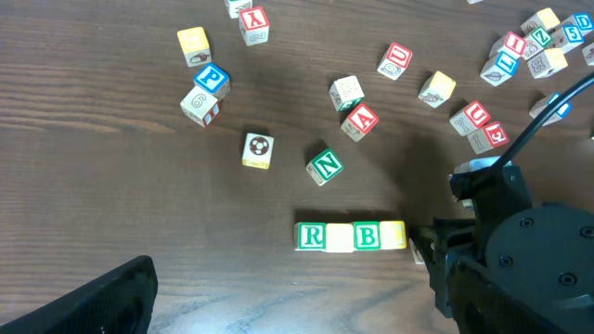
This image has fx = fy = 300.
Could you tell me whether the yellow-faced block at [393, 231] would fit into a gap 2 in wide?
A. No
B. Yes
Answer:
B
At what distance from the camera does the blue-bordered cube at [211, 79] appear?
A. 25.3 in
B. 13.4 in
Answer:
B
